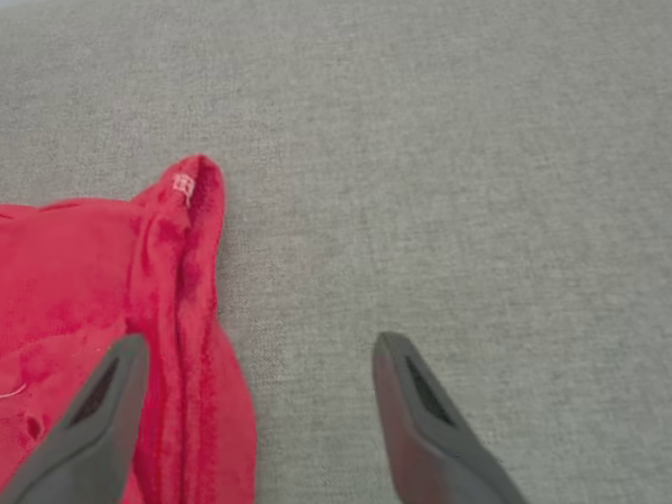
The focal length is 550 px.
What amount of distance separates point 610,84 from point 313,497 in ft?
0.66

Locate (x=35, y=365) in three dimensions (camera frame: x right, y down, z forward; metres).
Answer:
(-0.093, 0.035, 0.162)

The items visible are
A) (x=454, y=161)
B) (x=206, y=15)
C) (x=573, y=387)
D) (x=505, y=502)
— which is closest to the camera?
(x=505, y=502)

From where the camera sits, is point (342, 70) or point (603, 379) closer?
point (603, 379)

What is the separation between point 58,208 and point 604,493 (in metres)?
0.20

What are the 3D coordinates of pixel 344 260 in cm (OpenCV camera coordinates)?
(0.3, 0.3, 19.8)

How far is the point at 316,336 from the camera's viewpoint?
18.4 centimetres

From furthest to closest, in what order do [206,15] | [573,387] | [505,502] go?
1. [206,15]
2. [573,387]
3. [505,502]

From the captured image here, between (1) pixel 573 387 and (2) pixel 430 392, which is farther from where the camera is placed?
(1) pixel 573 387

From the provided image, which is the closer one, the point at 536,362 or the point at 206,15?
the point at 536,362

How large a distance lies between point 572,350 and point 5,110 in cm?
26.1

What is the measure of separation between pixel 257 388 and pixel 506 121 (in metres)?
0.14

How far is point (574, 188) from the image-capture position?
0.21 m

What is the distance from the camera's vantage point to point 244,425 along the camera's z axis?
0.540 ft

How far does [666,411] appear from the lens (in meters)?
0.17

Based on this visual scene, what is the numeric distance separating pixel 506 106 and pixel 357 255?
95 millimetres

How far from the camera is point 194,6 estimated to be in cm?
29.7

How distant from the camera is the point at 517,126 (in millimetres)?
233

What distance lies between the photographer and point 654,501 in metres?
0.16

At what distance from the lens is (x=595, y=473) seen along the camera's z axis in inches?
6.41

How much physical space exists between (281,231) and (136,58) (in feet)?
0.44

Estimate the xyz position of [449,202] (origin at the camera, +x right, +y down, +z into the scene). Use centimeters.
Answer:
(4.0, -1.8, 21.2)

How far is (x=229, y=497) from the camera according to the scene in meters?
0.15
